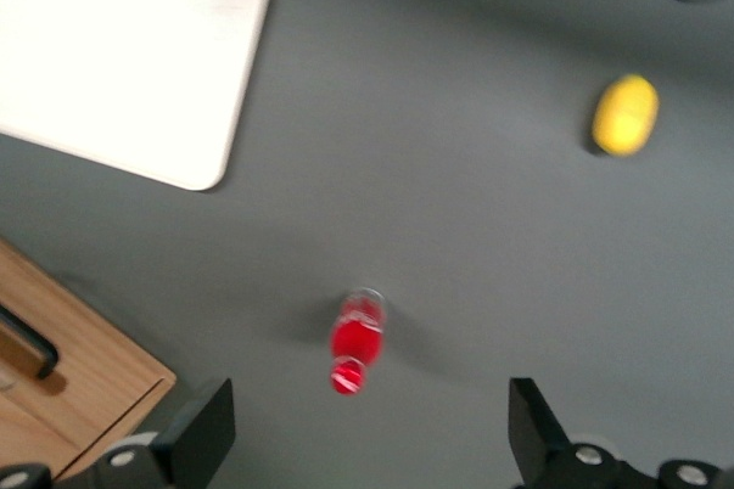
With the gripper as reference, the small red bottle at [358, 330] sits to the left.
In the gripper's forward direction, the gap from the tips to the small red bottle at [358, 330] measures 31.4 centimeters.
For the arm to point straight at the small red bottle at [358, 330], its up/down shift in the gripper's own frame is 9.3 centimeters down.
